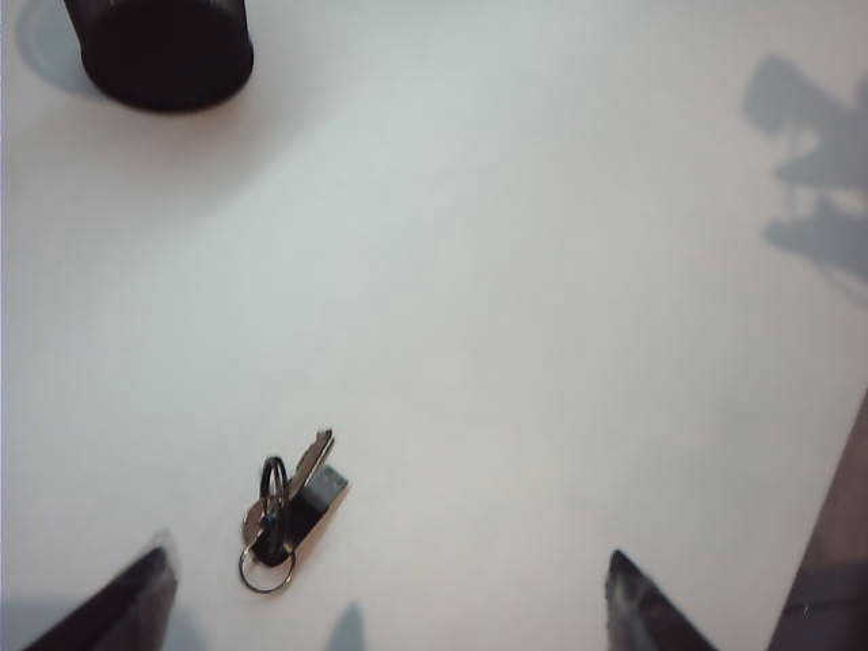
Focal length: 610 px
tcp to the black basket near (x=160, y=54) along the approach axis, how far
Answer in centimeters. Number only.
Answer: 27.2
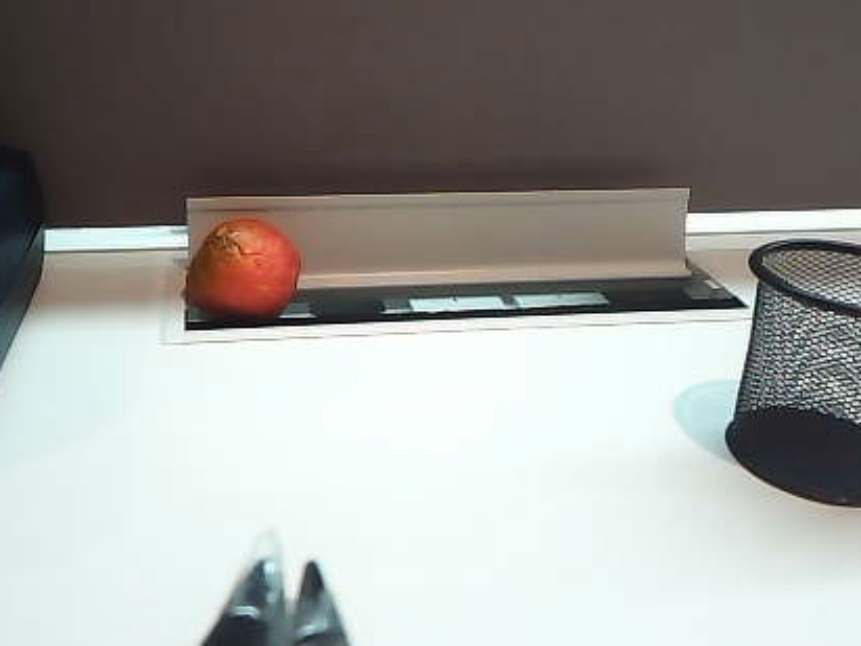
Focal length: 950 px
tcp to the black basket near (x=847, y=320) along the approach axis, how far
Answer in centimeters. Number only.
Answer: 27.5
